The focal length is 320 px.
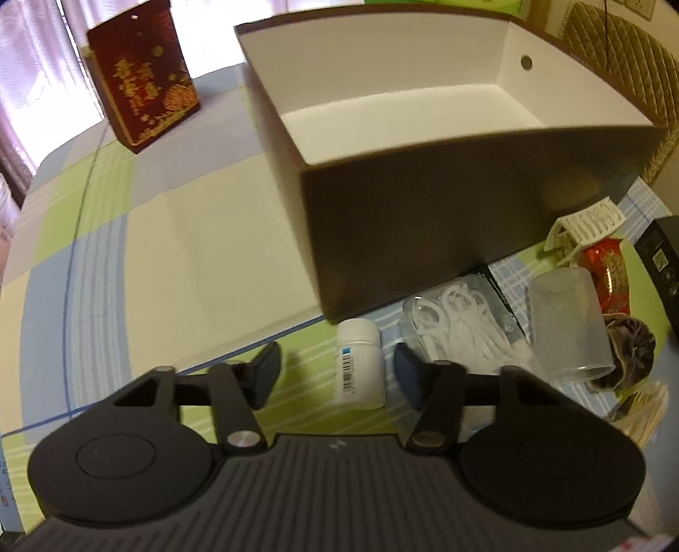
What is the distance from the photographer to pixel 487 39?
285 millimetres

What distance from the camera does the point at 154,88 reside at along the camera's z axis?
25.8cm

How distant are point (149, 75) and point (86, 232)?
0.18 m

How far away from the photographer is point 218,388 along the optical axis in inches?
3.26

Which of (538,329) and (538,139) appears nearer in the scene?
(538,139)

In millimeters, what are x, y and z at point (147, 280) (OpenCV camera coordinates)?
(-146, 6, 212)

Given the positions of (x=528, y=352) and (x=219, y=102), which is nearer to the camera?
(x=528, y=352)

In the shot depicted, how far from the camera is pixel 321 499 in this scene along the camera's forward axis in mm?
44

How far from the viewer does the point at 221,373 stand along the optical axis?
0.09 m

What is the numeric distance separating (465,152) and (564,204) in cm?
12.9

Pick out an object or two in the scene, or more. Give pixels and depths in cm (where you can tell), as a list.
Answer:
- small white bottle [360,364]: 15.5 cm
- dark red gift bag [141,80]: 24.0 cm
- checked cloth [140,254]: 22.5 cm
- big open carton [467,221]: 14.3 cm
- clear cup [569,322]

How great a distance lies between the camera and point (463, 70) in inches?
12.70

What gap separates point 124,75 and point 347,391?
346 mm

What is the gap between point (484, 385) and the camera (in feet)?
0.29

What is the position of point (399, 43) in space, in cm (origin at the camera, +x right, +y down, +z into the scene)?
(6.8, -24.9, 27.3)

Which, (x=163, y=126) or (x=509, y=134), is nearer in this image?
(x=509, y=134)

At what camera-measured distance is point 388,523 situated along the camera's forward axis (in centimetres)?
3.8

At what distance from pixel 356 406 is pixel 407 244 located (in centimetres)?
8.5
